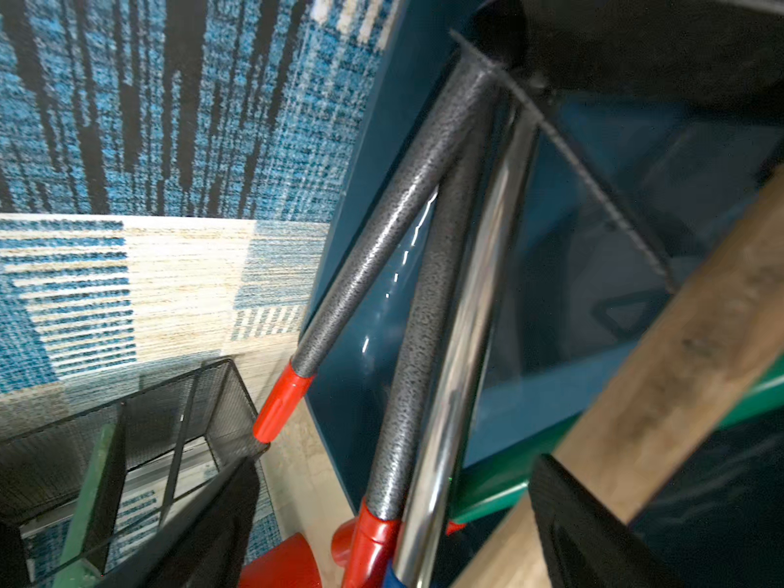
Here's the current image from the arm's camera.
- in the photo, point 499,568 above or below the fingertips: below
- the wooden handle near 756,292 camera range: 9 cm
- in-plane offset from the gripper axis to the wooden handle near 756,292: 10 cm to the right; 5 cm up
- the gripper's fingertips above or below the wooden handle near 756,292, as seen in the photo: below
